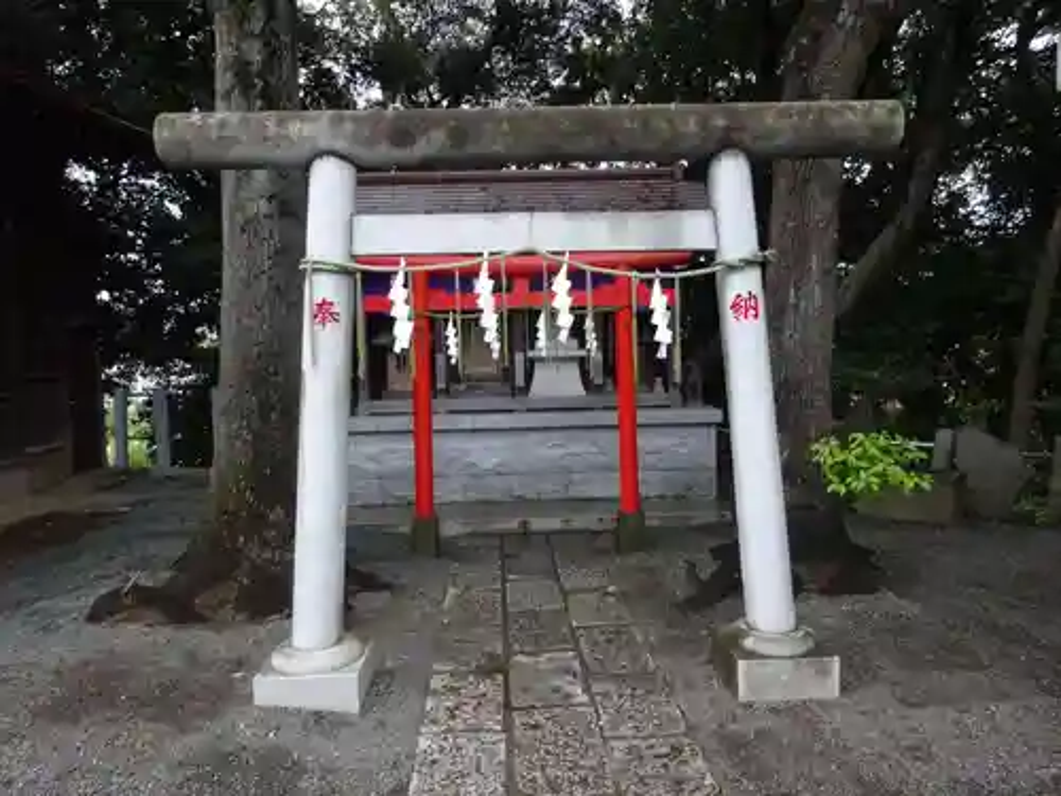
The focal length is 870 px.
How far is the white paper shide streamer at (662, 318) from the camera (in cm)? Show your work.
Endpoints: (655, 277), (665, 359)
Real size ≈ 39.3 cm
Apparent size = sqrt((665 - 655)^2 + (359 - 277)^2) = 83 px
Distance from the camera = focal length * real size / apparent size = 870 * 39.3 / 83 = 411.9 cm
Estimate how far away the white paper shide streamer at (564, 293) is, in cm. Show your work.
Endpoints: (561, 264), (567, 341)
Real size ≈ 35.8 cm
Apparent size = sqrt((567 - 561)^2 + (341 - 264)^2) = 77 px
Distance from the camera = focal length * real size / apparent size = 870 * 35.8 / 77 = 404.5 cm
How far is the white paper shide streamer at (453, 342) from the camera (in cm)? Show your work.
Endpoints: (450, 313), (454, 365)
Real size ≈ 27.5 cm
Apparent size = sqrt((454 - 450)^2 + (365 - 313)^2) = 52 px
Distance from the camera = focal length * real size / apparent size = 870 * 27.5 / 52 = 460.1 cm
